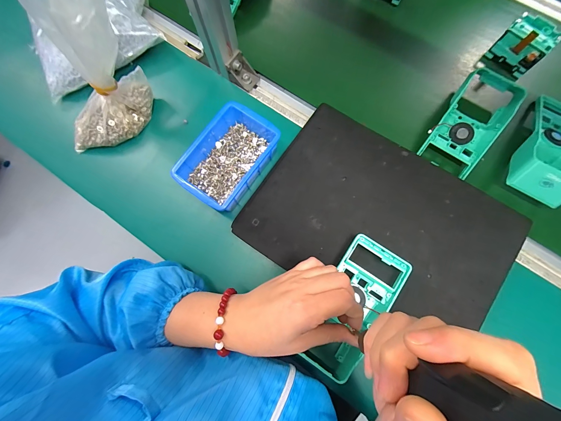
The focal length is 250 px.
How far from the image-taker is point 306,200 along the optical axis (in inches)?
14.25

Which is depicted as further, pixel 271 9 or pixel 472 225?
pixel 271 9

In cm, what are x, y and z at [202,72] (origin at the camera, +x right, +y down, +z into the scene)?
(-14.2, -25.2, 45.2)

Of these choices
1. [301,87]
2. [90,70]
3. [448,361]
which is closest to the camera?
[448,361]

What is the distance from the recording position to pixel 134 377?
21.3 centimetres

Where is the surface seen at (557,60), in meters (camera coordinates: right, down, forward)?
(0.483, -0.262, 0.433)

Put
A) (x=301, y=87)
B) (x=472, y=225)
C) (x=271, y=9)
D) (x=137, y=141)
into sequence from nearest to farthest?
(x=472, y=225) → (x=137, y=141) → (x=271, y=9) → (x=301, y=87)

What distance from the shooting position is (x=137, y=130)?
41.4 cm

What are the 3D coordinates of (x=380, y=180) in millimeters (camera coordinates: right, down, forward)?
(146, -43, 364)

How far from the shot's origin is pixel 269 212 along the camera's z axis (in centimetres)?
36.1

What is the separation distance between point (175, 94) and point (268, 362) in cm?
45.2

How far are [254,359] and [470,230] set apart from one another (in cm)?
33.2

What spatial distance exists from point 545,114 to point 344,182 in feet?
1.14

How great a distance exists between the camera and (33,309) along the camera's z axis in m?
0.25

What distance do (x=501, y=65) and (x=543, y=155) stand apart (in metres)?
0.17

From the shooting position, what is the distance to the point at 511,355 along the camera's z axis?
11.2cm

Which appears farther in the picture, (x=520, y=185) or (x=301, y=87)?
(x=301, y=87)

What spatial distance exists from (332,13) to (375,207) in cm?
46.7

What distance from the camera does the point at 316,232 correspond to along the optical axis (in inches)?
13.86

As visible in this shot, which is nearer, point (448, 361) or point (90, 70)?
point (448, 361)

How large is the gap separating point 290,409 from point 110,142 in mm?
448

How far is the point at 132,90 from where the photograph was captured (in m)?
0.40

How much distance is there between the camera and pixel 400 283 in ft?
1.04
